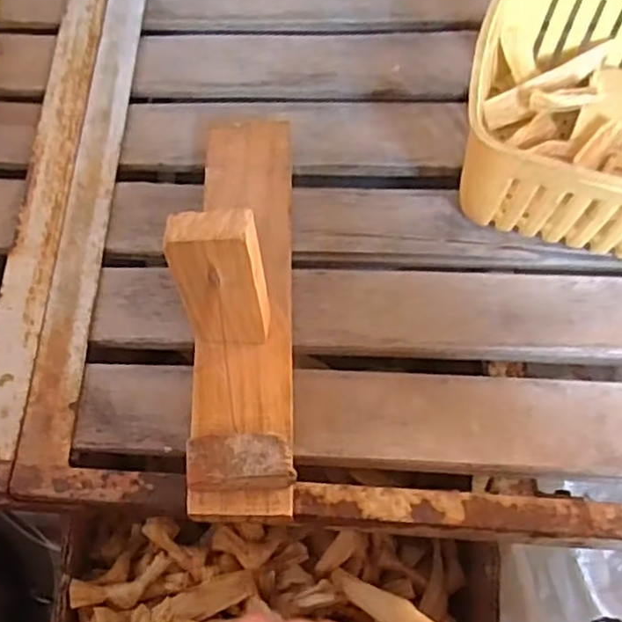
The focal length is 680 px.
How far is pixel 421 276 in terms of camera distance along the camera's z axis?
464 mm

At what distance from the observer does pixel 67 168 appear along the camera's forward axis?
0.502m

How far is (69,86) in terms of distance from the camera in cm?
54.0

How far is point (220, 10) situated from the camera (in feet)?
1.940

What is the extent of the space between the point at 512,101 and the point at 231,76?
0.205 meters

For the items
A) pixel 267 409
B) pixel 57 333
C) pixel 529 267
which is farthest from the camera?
pixel 529 267

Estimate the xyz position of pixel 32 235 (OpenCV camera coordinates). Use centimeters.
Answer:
(-19.9, -5.2, 47.0)

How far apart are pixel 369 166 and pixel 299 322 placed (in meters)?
0.137

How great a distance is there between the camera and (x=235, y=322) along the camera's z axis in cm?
38.7

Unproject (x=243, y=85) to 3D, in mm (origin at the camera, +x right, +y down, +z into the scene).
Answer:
(-57, -168, 547)

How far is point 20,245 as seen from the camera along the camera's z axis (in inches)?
18.31

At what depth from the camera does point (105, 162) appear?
0.505m

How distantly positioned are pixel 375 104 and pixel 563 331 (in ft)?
0.711

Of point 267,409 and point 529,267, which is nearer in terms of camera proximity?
point 267,409

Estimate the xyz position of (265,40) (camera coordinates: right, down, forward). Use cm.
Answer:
(-4.2, -20.7, 56.9)

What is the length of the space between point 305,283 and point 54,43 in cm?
30.4

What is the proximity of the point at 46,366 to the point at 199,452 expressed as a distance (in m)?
0.131

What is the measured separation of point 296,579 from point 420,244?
24.3 centimetres

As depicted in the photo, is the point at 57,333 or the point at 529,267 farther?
the point at 529,267

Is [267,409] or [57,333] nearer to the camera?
[267,409]

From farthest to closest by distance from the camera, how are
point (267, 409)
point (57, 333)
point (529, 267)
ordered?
point (529, 267) → point (57, 333) → point (267, 409)

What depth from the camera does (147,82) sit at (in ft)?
1.801

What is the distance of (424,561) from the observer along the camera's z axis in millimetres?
524
